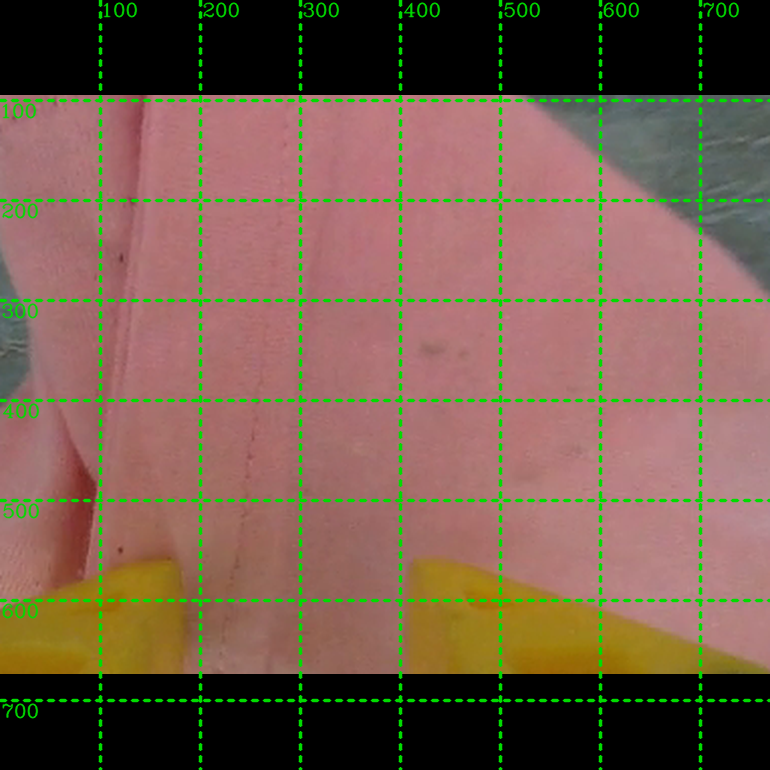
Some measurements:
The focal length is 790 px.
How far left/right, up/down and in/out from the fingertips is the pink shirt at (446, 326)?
0.7 inches to the right, 1.0 inches up and 0.7 inches forward from the fingertips.

